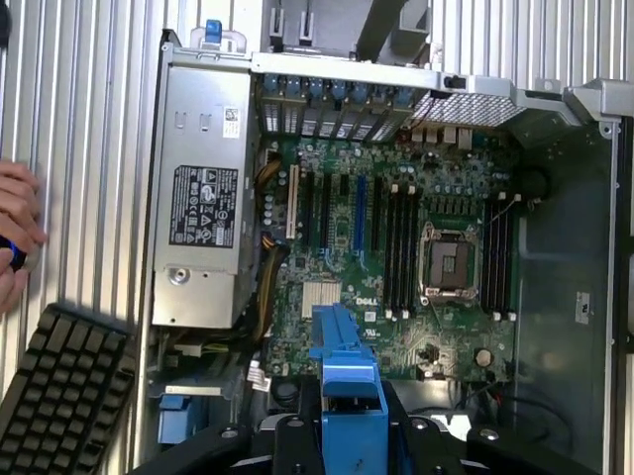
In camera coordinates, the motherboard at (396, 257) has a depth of 47.4 cm.
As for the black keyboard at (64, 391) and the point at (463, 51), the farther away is the point at (463, 51).
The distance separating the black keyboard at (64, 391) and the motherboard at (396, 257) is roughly 40.9 cm.
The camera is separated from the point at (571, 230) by 40.4 cm.
